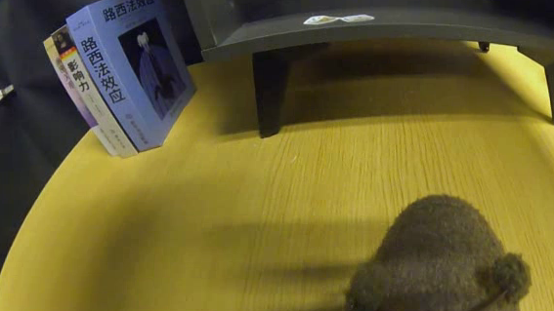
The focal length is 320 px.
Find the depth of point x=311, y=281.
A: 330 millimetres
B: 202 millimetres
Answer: B
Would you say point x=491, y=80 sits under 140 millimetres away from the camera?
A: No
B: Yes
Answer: A
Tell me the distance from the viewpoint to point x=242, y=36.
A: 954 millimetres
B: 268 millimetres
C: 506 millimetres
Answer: B
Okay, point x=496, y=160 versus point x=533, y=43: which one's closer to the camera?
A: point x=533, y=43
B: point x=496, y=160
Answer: A
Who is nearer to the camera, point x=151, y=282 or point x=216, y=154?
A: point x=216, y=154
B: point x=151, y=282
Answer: B
